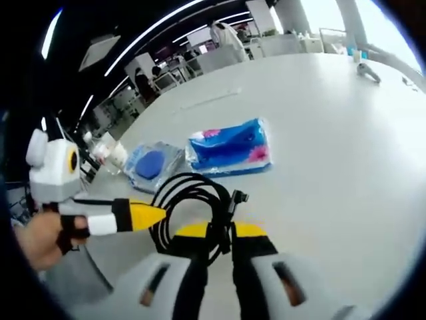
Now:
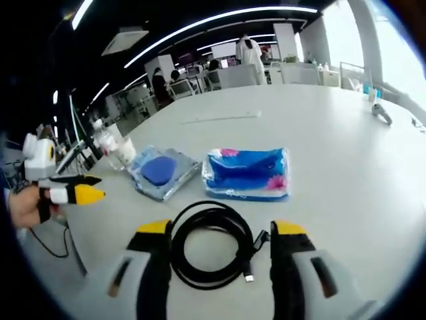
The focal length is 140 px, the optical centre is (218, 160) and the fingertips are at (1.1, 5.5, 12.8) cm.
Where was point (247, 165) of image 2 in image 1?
[226, 140]
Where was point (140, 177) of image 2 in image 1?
[135, 174]
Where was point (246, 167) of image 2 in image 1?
[225, 143]
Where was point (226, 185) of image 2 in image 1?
[210, 164]
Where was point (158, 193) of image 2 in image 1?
[150, 186]
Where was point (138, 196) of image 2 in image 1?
[136, 193]
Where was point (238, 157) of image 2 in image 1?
[219, 135]
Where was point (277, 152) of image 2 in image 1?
[253, 122]
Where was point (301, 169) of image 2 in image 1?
[283, 135]
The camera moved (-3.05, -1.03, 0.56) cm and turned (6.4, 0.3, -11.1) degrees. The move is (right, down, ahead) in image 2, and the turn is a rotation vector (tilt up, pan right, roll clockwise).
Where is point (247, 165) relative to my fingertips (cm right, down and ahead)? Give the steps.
In image 1: (226, 140)
Lens distortion: small
Without the rotation = (226, 140) rotated by (-6.4, -0.3, 11.1) degrees = (227, 157)
Parallax in x = 227 - 247 = -20 px
Pixels from centre = 227 - 218 = 9 px
Depth = (focal length · move right - pixels from centre · move ahead) / parallax = (140 · (-3.05) - 9 · 0.56) / (-20) = (-427 - 5.04) / (-20) = -432.04 / (-20) = 21.6 cm
Right of the camera ≈ 4.7 cm
Down from the camera ≈ 0.7 cm
Offset = (right, down, depth) - fingertips = (4.7, 0.7, 21.6) - (1.1, 5.5, 12.8) = (3.6, -4.8, 8.8) cm
Between the fingers? no
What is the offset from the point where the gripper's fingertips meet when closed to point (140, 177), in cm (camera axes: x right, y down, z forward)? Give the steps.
In image 1: (135, 174)
Lens distortion: too large to triangulate
Depth ≈ 30.1 cm
Right of the camera ≈ -18.9 cm
Down from the camera ≈ 4.0 cm
Offset = (right, down, depth) - fingertips = (-18.9, 4.0, 30.1) - (1.1, 5.5, 12.8) = (-20.0, -1.5, 17.3) cm
Between the fingers? no
